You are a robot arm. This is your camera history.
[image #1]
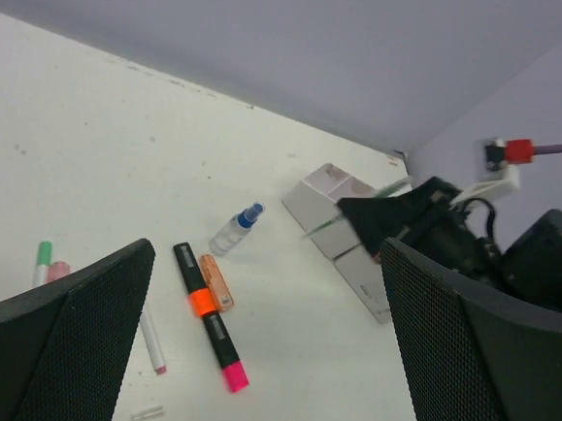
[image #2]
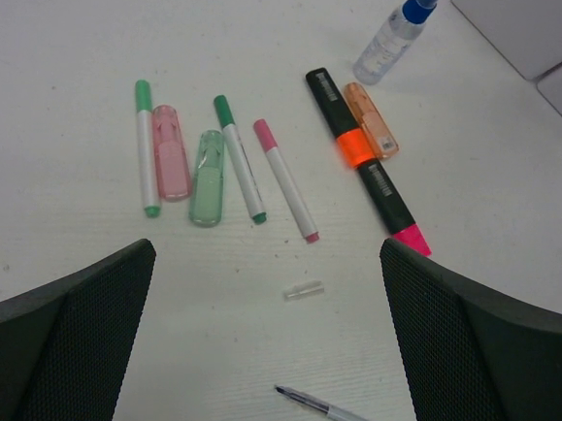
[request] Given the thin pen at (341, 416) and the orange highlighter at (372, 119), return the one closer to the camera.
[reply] The thin pen
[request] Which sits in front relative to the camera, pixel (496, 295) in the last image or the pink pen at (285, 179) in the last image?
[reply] Pixel (496, 295) in the last image
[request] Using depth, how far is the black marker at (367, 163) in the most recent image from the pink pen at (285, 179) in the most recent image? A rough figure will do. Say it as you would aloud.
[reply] Eighty-two millimetres
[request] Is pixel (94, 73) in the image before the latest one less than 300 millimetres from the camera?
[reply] No
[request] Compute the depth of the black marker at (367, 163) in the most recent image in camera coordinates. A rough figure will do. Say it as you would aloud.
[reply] Three hundred sixty-one millimetres
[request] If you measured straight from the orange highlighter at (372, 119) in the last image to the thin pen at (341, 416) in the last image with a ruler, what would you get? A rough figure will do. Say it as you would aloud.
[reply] Two hundred sixty-nine millimetres
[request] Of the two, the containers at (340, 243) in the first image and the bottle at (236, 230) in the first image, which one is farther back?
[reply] The containers
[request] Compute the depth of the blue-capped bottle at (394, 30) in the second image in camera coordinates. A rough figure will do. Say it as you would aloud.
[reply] Three hundred twenty-four millimetres
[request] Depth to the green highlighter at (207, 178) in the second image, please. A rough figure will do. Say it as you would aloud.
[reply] Three hundred twenty-three millimetres
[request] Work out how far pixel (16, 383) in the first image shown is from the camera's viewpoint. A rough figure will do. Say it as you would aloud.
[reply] Seventy-five millimetres
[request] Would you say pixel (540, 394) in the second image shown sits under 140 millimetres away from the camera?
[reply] Yes
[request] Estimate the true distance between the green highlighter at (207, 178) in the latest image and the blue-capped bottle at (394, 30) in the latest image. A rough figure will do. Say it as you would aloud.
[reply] Two hundred seven millimetres
